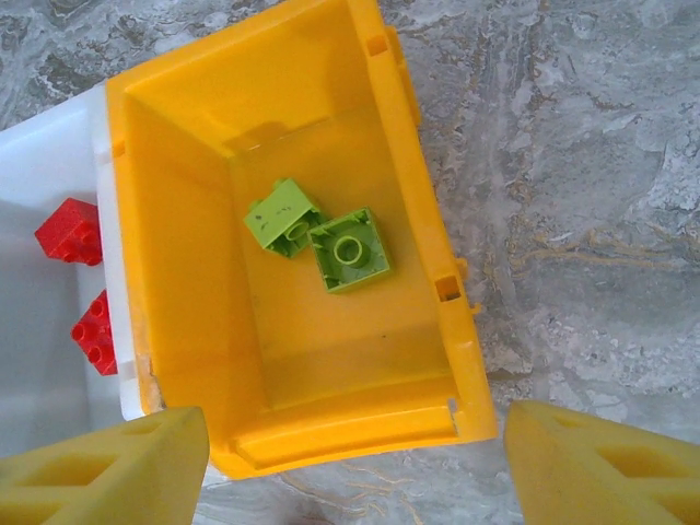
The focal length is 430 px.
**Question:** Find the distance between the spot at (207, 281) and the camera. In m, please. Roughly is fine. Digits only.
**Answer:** 0.20

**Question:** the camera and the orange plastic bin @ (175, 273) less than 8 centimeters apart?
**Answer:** Nope

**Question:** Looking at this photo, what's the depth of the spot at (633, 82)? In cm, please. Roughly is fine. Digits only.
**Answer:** 19

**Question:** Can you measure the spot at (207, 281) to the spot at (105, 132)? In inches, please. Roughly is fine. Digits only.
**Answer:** 3

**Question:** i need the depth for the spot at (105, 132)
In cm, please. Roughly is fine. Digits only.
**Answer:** 18

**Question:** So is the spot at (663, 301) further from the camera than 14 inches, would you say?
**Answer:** Nope

